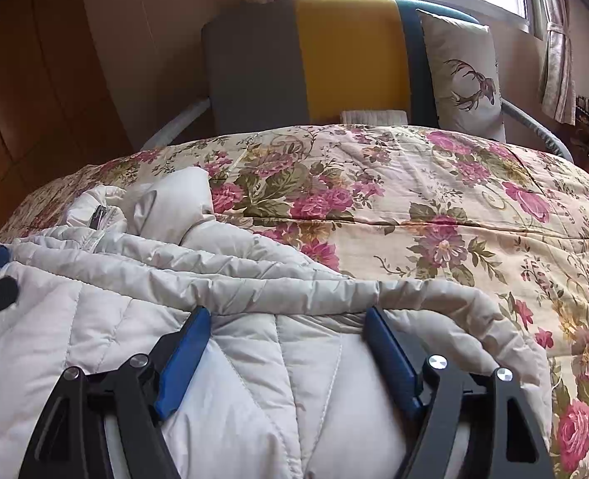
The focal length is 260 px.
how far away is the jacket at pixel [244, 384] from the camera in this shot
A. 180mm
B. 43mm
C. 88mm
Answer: C
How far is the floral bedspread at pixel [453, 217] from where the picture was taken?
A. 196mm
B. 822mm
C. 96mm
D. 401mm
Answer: A
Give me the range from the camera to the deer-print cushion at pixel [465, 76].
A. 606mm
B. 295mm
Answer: A
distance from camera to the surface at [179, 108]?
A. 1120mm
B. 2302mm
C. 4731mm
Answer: A
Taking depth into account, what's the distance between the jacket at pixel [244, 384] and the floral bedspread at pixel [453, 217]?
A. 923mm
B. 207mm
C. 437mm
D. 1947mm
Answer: B
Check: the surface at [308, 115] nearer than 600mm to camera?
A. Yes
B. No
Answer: B
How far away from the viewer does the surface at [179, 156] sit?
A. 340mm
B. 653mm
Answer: A
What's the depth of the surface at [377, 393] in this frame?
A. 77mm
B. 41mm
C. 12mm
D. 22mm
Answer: A
